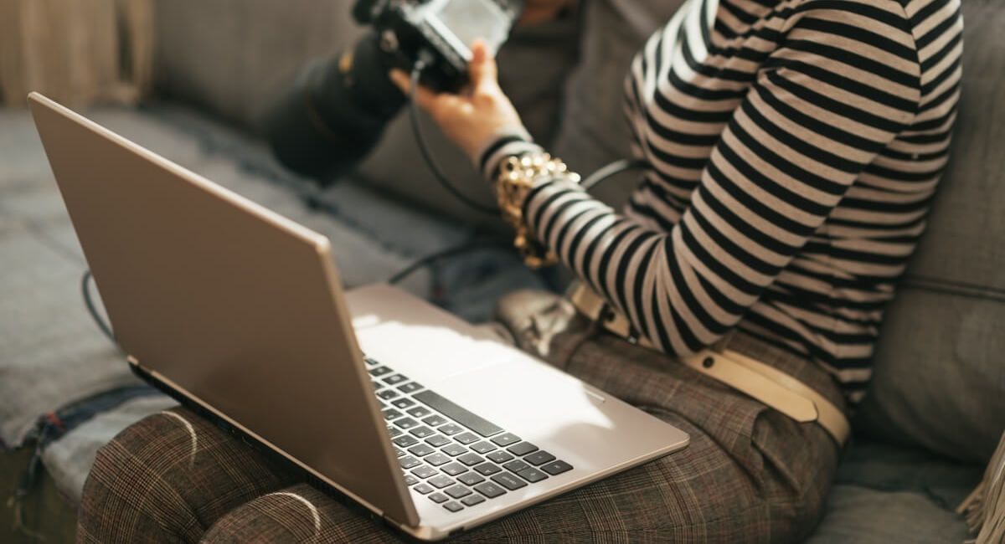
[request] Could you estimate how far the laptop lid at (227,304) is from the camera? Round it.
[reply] around 101 centimetres
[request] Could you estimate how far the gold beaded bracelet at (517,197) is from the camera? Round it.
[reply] around 131 centimetres
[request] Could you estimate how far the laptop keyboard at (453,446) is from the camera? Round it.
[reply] around 111 centimetres
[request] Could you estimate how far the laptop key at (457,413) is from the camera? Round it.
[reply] around 115 centimetres
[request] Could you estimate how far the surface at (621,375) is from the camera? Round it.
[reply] around 127 centimetres
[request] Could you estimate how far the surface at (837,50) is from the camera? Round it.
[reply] around 112 centimetres
